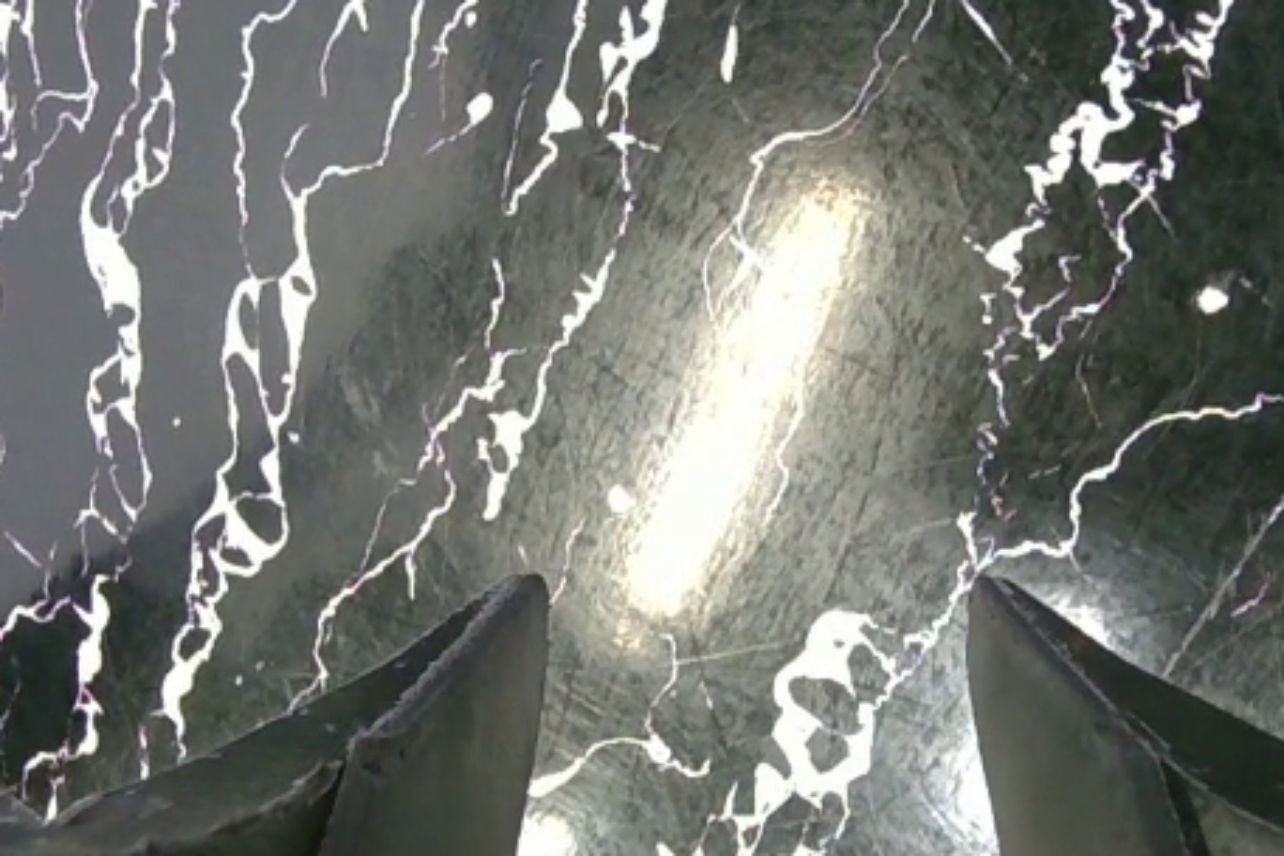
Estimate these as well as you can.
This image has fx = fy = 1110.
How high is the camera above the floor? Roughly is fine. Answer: It's 8 inches up.
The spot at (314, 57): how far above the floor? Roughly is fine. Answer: Its height is 0 inches.
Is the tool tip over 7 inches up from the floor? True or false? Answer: False
